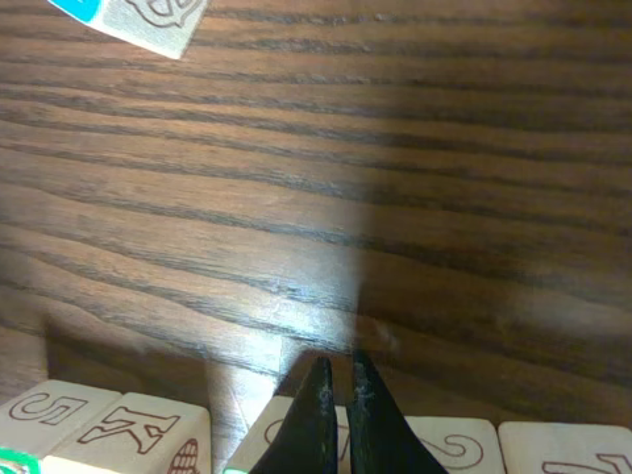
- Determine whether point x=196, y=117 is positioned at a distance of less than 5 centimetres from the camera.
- No.
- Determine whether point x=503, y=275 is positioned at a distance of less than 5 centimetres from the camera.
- No.
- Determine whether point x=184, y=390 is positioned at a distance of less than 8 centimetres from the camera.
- No.
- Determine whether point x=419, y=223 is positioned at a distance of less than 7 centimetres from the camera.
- No.
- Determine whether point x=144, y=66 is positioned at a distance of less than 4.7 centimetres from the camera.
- No.
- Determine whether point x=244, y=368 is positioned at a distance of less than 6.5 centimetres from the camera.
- No.
